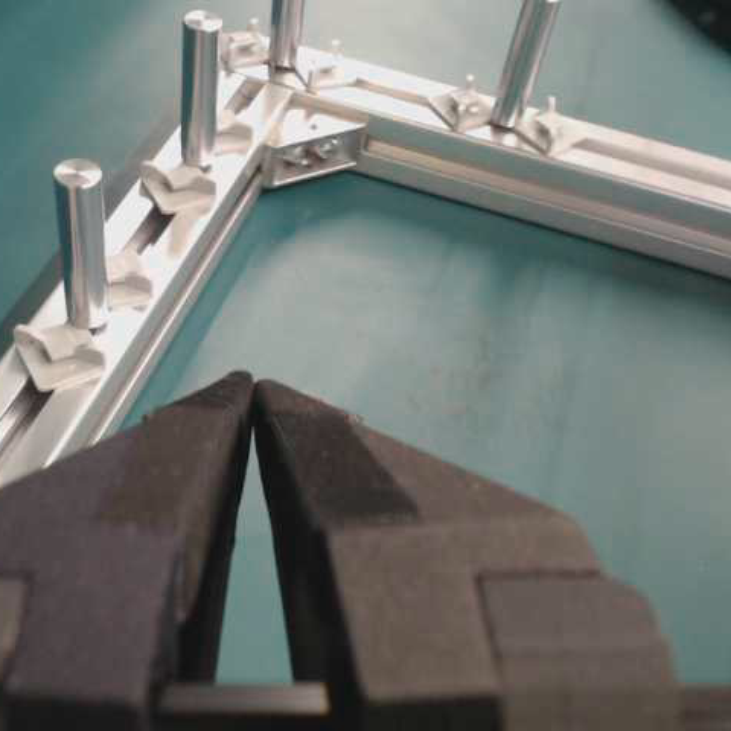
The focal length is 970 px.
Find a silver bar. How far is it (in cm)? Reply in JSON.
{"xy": [79, 191], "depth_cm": 24.1}
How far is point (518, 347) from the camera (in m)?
0.322
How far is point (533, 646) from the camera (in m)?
0.090
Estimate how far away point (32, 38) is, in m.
0.433
